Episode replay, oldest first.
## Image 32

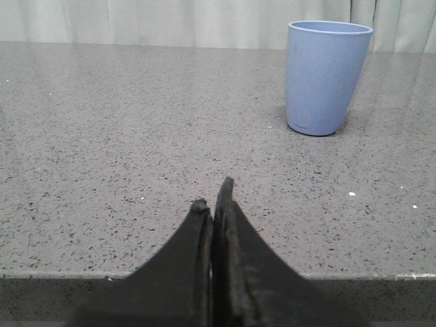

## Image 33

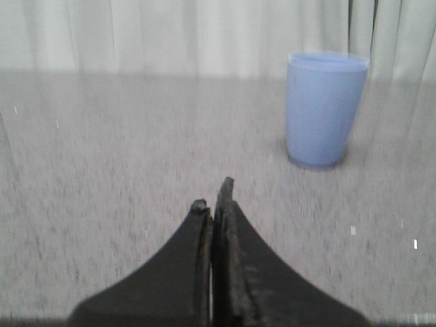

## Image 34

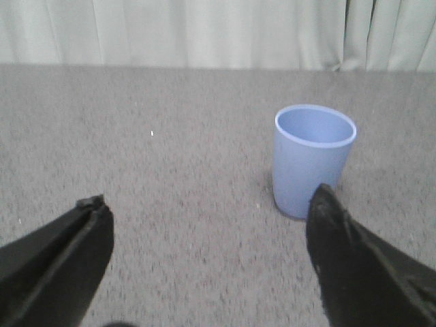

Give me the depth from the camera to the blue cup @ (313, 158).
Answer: ~12.1 in.
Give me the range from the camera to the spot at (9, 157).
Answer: ~18.0 in.
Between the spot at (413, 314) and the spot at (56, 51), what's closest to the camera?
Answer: The spot at (413, 314).
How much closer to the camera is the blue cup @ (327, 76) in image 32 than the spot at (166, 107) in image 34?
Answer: 11.1 in.
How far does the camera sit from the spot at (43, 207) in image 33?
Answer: ~11.1 in.
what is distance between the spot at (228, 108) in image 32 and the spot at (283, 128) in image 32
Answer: ~3.3 in.
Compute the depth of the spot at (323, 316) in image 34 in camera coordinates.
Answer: ~11.0 in.
